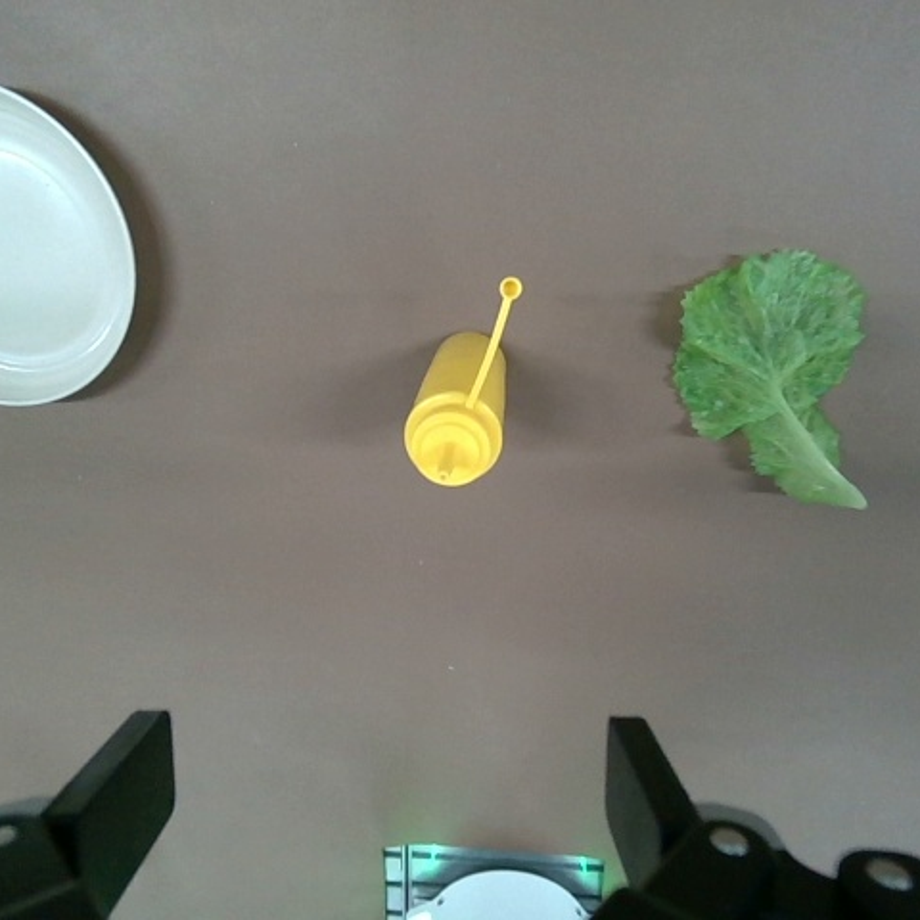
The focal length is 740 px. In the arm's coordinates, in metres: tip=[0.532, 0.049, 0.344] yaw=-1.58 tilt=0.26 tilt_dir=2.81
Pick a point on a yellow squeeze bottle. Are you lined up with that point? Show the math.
Yellow squeeze bottle: pixel (455, 422)
Going straight down, the gripper lands at: (452, 443)
Error right in the picture ≈ 0.001 m
Error up in the picture ≈ 0.009 m
Picture right, in the arm's axes = (cos(yaw), sin(yaw)) = (cos(-1.58), sin(-1.58)) = (-0.009, -1.000)
Picture up, in the arm's axes = (-sin(yaw), cos(yaw)) = (1.000, -0.009)
Move = error right × picture right + error up × picture up = 0.001 × (-0.009, -1.000) + 0.009 × (1.000, -0.009) = (0.009, -0.001) m
New position = tip + move = (0.532, 0.049) + (0.009, -0.001) = (0.541, 0.048) m
Distance to move = √(0.009² + (-0.001)²) = 0.009 m
Lined up (within 0.02 m)? 0.009 < 0.02, so yes
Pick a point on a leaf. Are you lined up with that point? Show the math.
Leaf: pixel (771, 340)
Going straight down, the gripper lands at: (452, 443)
Error right in the picture ≈ 0.184 m
Error up in the picture ≈ 0.023 m
Picture right, in the arm's axes = (cos(yaw), sin(yaw)) = (cos(-1.58), sin(-1.58)) = (-0.009, -1.000)
Picture up, in the arm's axes = (-sin(yaw), cos(yaw)) = (1.000, -0.009)
Move = error right × picture right + error up × picture up = 0.184 × (-0.009, -1.000) + 0.023 × (1.000, -0.009) = (0.021, -0.184) m
New position = tip + move = (0.532, 0.049) + (0.021, -0.184) = (0.553, -0.135) m
Distance to move = √(0.021² + (-0.184)²) = 0.185 m
Lined up (within 0.02 m)? 0.185 ≥ 0.02, so no
